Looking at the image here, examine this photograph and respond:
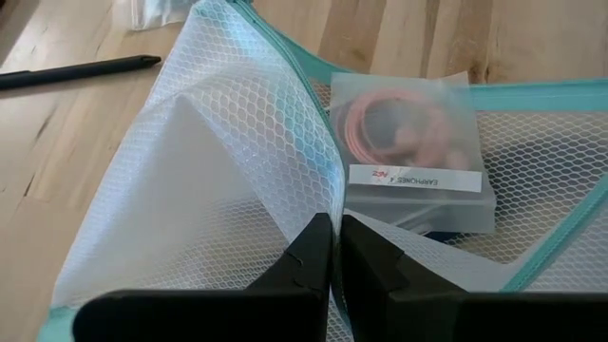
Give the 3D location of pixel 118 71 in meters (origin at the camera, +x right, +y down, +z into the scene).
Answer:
(-0.150, -0.081, 0.243)

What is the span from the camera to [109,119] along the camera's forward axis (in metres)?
0.234

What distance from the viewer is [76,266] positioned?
0.188 meters

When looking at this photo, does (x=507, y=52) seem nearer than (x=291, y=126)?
No

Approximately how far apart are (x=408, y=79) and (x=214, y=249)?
182 mm

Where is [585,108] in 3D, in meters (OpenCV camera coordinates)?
(0.207, -0.048, 0.225)

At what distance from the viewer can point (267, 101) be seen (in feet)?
0.404

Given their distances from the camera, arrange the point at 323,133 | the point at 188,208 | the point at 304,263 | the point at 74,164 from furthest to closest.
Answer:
the point at 74,164
the point at 188,208
the point at 323,133
the point at 304,263

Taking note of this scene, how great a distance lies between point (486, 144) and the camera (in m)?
0.221

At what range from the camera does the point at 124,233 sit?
182mm

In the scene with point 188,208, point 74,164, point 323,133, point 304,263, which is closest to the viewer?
point 304,263

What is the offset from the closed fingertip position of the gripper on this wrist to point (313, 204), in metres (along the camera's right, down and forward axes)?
(-0.008, -0.007, 0.010)

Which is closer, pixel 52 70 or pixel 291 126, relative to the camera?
pixel 291 126

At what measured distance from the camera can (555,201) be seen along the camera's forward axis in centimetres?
20.8

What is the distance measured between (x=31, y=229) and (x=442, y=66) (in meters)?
0.325

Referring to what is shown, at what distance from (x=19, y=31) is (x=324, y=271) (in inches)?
13.35

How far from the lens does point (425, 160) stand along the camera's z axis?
21.1 centimetres

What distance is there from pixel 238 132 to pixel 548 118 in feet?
0.752

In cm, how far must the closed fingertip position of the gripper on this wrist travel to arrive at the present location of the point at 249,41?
8.4

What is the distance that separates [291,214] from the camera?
126mm

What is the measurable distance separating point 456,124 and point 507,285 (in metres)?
0.112

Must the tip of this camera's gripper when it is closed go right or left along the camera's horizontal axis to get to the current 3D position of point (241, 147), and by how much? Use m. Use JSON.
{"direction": "left", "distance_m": 0.038}

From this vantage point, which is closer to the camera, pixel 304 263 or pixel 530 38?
pixel 304 263

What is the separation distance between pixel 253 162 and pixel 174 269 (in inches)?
4.09

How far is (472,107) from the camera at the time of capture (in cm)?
22.8

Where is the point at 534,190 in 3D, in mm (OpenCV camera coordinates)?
(158, 12, 211)

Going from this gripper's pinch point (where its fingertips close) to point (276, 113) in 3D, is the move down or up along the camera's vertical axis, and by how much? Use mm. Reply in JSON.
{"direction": "up", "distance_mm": 43}
